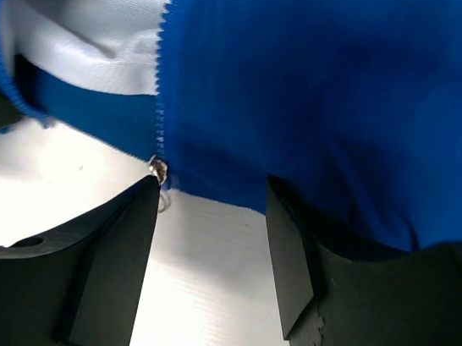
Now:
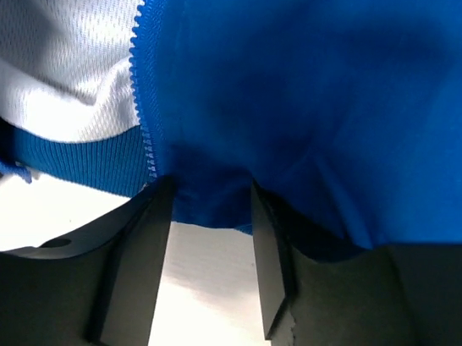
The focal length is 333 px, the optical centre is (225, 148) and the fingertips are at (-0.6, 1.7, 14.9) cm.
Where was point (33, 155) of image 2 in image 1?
[52, 99]
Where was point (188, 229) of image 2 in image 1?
[192, 198]
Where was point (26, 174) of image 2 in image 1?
[44, 120]
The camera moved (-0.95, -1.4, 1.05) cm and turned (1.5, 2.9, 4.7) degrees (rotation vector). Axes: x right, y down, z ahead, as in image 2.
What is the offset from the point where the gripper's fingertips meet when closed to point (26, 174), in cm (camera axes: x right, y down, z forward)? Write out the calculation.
In image 1: (44, 120)
Lens distortion: small
Without the rotation = (44, 120) rotated by (-1.5, -2.9, -4.7) degrees = (20, 144)
Parallax in y = 144 - 174 = -30 px
Pixels from centre = 144 - 148 = -4 px
Depth = (focal length * move down - pixels from centre * move ahead) / parallax = (333 * (-1.4) - (-4) * 1.05) / (-30) = (-466.2 - (-4.2)) / (-30) = -462 / (-30) = 15.4 cm
Right of the camera = (x - centre x) * depth / focal length = (26 - 225) * 15.4 / 333 = -9.2 cm
Down from the camera = (y - centre y) * depth / focal length = (174 - 148) * 15.4 / 333 = 1.2 cm
From the fingertips = (right, down, depth) - fingertips = (-9.2, 1.2, 15.4) - (-0.6, 1.7, 14.9) = (-8.6, -0.5, 0.5) cm
Is that point where the fingertips would close? no
